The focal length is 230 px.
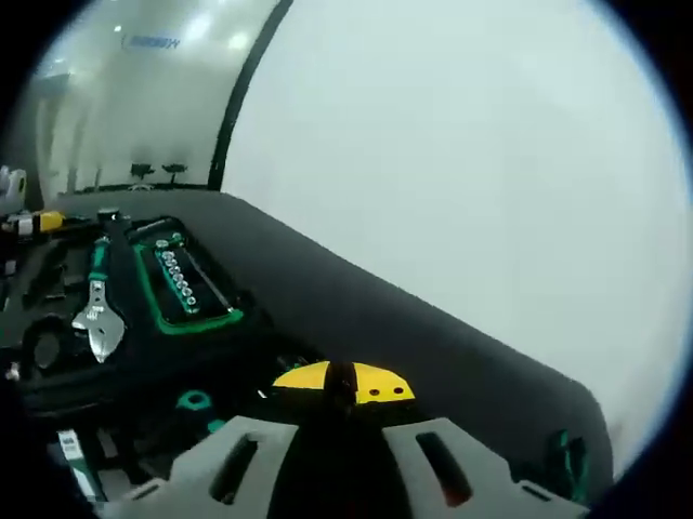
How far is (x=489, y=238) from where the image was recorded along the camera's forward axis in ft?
0.977

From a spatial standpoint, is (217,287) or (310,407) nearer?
(310,407)

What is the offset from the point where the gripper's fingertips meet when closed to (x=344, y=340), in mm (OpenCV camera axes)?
(-11, 17, 66)

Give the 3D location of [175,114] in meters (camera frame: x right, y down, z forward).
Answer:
(-0.601, -0.516, 0.522)

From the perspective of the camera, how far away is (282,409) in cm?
6.4

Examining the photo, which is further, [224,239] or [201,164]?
[201,164]

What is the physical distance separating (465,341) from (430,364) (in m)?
0.100

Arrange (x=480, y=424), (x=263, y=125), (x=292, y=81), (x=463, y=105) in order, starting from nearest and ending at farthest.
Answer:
(x=480, y=424), (x=463, y=105), (x=292, y=81), (x=263, y=125)

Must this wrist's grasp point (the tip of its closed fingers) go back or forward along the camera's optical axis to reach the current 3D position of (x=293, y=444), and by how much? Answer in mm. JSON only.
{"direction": "back", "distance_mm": 80}

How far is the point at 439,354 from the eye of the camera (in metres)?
0.213

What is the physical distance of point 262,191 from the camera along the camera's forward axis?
0.612 metres

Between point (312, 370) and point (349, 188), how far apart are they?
0.393 metres

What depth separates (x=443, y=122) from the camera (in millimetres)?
309

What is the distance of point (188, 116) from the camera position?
0.569m

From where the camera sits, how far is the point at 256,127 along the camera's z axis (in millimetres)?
612

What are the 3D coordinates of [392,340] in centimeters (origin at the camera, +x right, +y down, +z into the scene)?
(4.8, 8.3, 21.8)

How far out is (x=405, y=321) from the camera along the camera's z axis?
267mm

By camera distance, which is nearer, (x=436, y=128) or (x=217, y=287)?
(x=217, y=287)

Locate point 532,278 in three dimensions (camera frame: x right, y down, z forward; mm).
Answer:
(285, 30, 260)

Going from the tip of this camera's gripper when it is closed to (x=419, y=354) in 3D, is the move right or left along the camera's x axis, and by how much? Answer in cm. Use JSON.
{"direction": "right", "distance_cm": 6.3}

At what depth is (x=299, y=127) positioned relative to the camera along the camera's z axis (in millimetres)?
500

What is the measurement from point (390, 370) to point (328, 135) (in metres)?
0.465

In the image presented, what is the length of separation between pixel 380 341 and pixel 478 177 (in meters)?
0.280

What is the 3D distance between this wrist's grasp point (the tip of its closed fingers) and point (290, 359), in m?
0.053

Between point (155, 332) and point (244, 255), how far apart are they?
0.190 m

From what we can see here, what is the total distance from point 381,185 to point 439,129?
0.148 meters

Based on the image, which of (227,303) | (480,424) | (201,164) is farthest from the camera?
(201,164)
